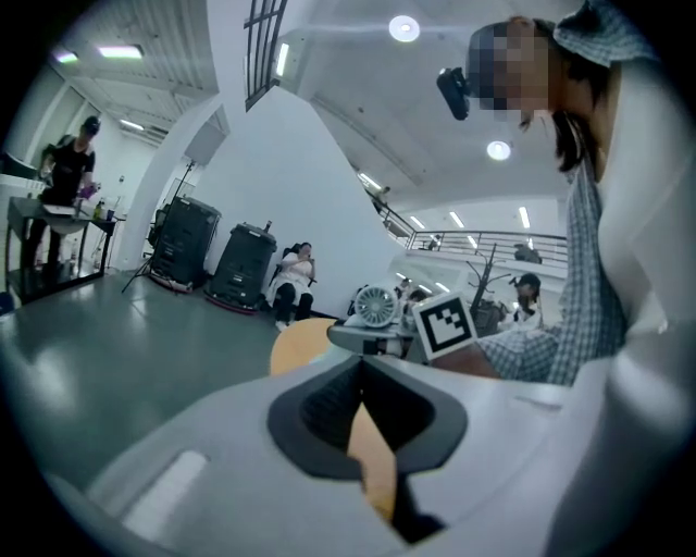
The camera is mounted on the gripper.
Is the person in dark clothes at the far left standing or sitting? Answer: Standing
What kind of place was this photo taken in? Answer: It was taken in a large indoor workspace with white walls and a smooth grey-green floor.
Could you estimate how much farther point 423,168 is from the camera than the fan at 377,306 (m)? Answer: 3.77
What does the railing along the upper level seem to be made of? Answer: Metal
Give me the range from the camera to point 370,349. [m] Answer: 0.19
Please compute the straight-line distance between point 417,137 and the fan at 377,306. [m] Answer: 4.91
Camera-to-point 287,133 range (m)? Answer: 1.89
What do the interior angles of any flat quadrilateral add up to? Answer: They add up to 360 degrees.
